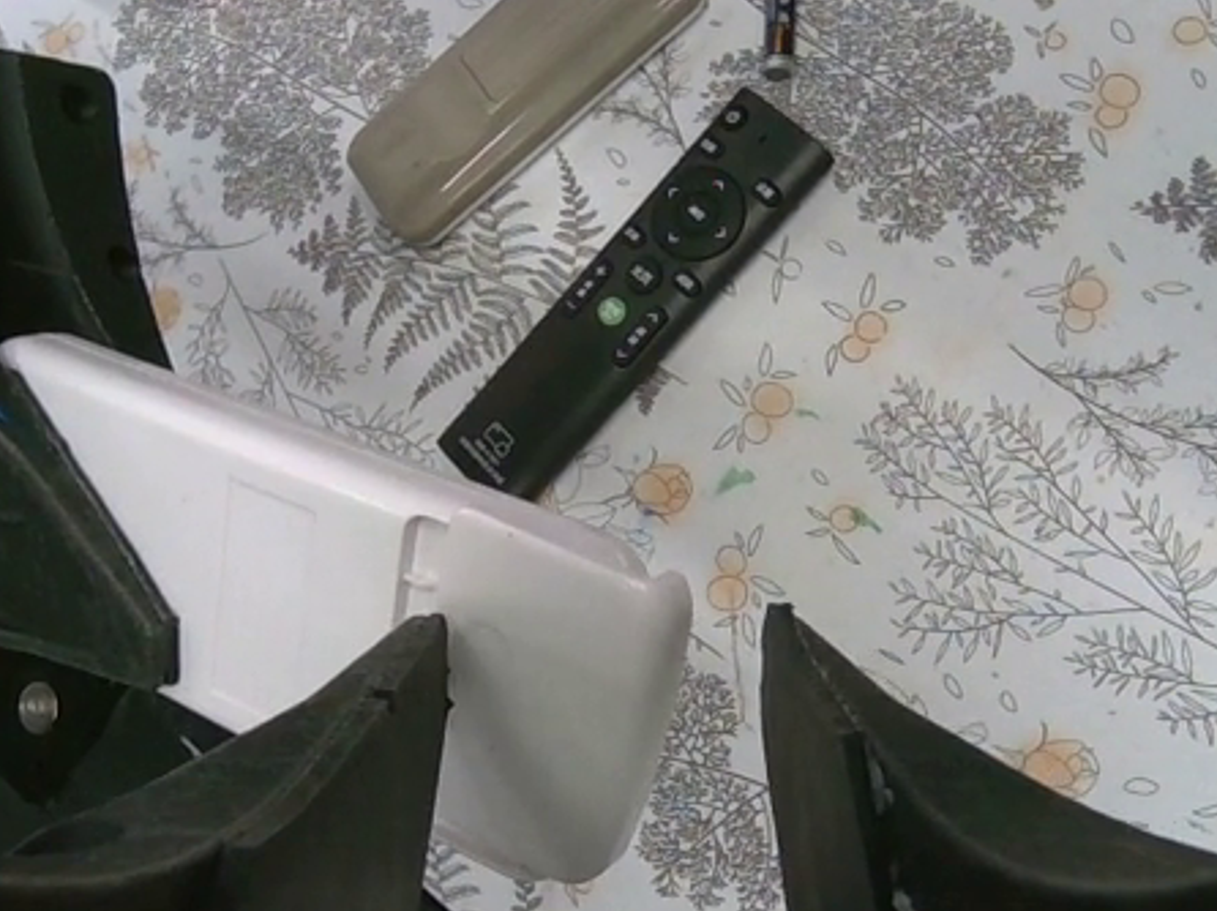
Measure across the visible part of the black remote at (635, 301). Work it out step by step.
Actual size ≈ 3.8 cm
Edges: (591, 263), (679, 340)
Apparent size = √((679 − 591)² + (340 − 263)²) = 117 px
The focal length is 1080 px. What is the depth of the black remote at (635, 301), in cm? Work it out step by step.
Depth = focal length × actual size / apparent size = 1080 × 3.8 / 117 = 35.1 cm
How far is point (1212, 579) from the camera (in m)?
0.286
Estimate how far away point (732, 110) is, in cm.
32.9
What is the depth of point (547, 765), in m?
0.149
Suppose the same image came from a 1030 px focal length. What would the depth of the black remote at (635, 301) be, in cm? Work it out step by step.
Depth = focal length × actual size / apparent size = 1030 × 3.8 / 117 = 33.5 cm
